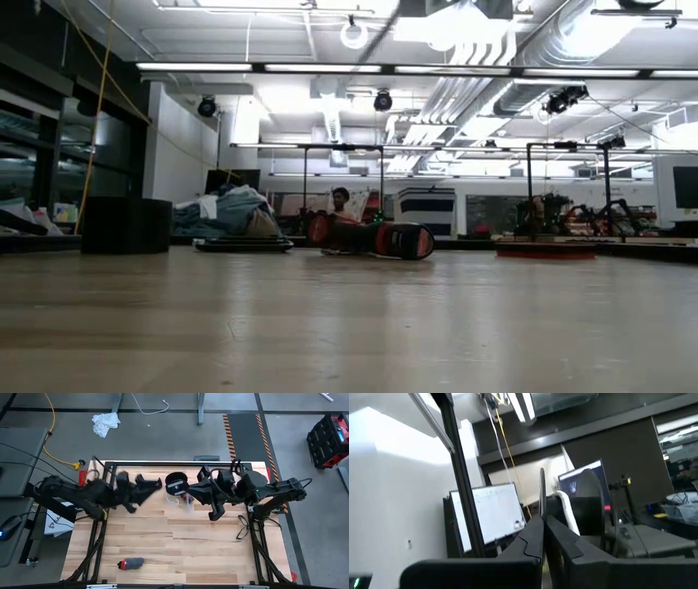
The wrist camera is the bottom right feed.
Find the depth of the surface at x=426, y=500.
It's roughly 2.85m from the lens.
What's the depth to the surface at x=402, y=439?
Roughly 2.76m from the viewpoint.
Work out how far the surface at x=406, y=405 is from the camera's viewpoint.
I'd estimate 2.55m.
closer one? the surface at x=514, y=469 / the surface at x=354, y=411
The nearer one is the surface at x=354, y=411.
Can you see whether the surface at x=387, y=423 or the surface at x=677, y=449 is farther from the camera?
The surface at x=677, y=449 is further.
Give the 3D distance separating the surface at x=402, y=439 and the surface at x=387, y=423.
Just about 0.29m.
